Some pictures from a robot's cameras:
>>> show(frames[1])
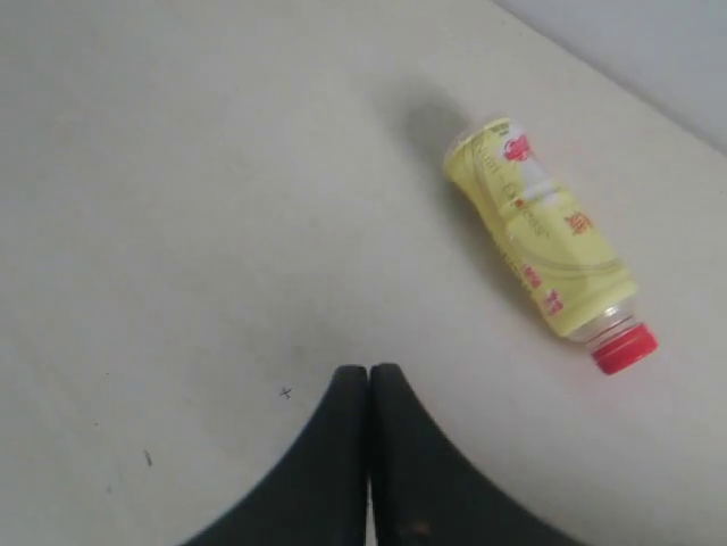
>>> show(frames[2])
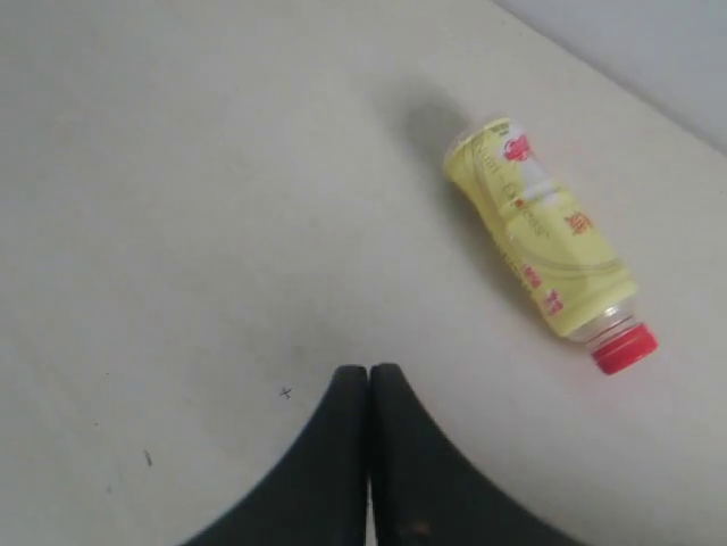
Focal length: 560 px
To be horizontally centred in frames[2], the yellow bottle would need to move left.
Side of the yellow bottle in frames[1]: right.
